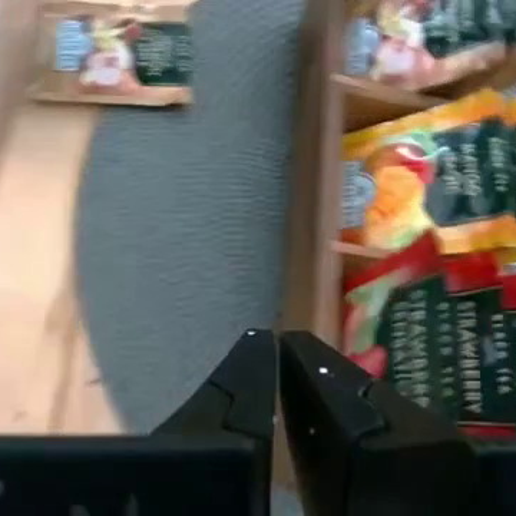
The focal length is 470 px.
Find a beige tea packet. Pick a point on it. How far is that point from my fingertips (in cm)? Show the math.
Where the fingertips would meet: at (274, 341), depth ≈ 10.9 cm
Beige tea packet: at (115, 45), depth ≈ 23.6 cm
Forward = object depth − fingertip depth = 23.6 − 10.9 = 12.7 cm
Right of the fingertips ≈ -6.8 cm
Down from the fingertips ≈ -12.7 cm
Total distance = √(forward² + right² + down²) = √(12.7² + (-6.8)² + (-12.7)²) = 19.2 cm
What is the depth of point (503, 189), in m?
0.158
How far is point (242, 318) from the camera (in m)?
0.200
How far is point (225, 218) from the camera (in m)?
0.215
